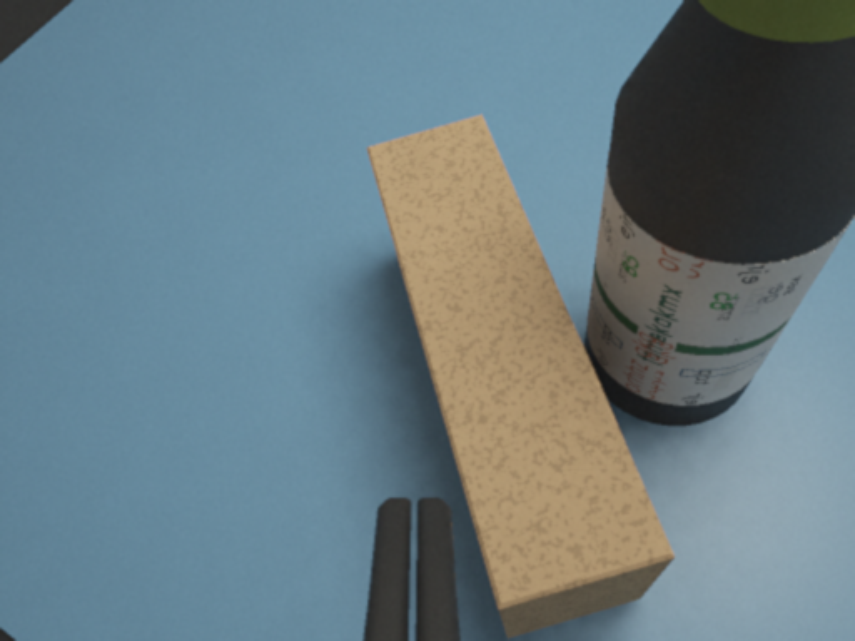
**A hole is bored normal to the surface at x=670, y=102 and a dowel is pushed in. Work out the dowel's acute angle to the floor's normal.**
67°.

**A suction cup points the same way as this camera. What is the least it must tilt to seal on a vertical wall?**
58°.

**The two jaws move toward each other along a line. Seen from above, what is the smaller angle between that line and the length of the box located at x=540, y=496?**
76°.

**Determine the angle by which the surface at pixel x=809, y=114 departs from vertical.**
23°.

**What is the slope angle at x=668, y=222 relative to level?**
90°.

